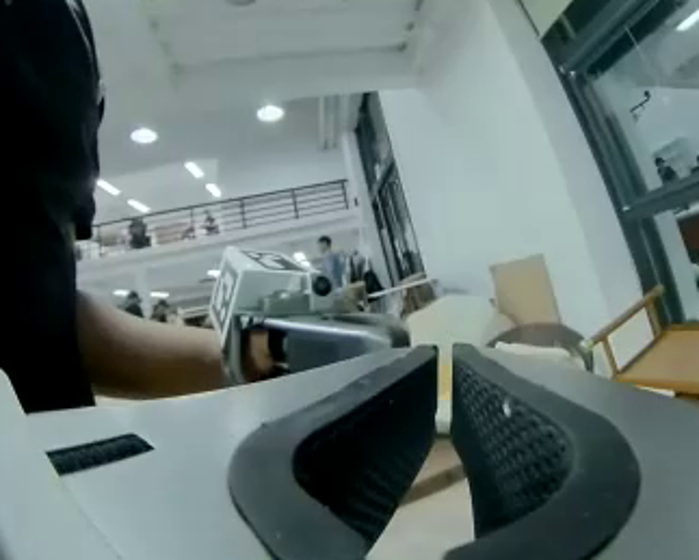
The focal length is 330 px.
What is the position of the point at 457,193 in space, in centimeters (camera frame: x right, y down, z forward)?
(76.7, -60.8, 220.8)

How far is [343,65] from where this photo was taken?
7.370ft

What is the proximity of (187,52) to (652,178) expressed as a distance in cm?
295.8

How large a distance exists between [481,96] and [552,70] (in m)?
0.454

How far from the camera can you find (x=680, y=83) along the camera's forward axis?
64.9 cm

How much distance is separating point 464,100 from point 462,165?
0.453 metres

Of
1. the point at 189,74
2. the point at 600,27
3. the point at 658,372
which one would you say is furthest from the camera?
the point at 189,74

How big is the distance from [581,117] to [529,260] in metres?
0.800

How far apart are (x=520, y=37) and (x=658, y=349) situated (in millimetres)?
1529

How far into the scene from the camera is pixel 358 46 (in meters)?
2.171

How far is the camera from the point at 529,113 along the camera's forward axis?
1.209 m

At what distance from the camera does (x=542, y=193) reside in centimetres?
131.1

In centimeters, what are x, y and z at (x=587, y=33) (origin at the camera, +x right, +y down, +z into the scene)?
(101.5, -105.8, 90.8)

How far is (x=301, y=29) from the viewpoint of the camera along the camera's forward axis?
6.263ft

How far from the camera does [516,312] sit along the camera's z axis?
1.840 meters

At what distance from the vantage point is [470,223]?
7.049 ft

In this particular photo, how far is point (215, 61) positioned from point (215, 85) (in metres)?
0.181

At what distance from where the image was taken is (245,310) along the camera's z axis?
0.263 m

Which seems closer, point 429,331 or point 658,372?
point 658,372

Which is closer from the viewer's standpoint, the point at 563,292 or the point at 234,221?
the point at 563,292

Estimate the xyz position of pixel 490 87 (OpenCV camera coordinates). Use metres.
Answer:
(0.727, -1.022, 1.433)

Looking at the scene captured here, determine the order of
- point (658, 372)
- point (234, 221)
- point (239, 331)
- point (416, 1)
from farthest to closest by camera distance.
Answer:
point (234, 221) > point (416, 1) > point (658, 372) > point (239, 331)
